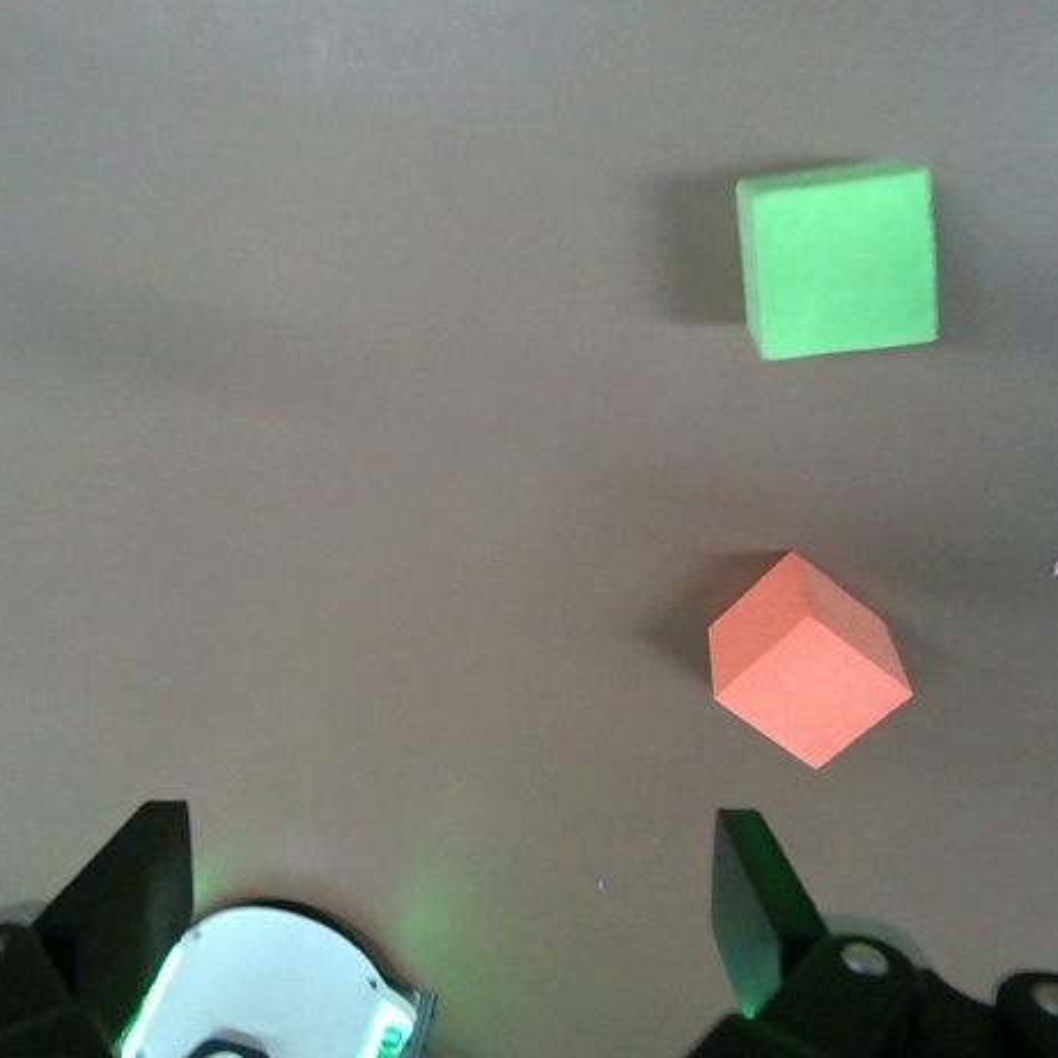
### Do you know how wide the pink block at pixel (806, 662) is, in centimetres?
Approx. 8.1 centimetres

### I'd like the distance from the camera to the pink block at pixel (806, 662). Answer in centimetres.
Approx. 38.4 centimetres

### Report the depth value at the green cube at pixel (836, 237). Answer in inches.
Approx. 12.0 inches

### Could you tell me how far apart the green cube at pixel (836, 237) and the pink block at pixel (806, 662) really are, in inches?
Approx. 7.0 inches

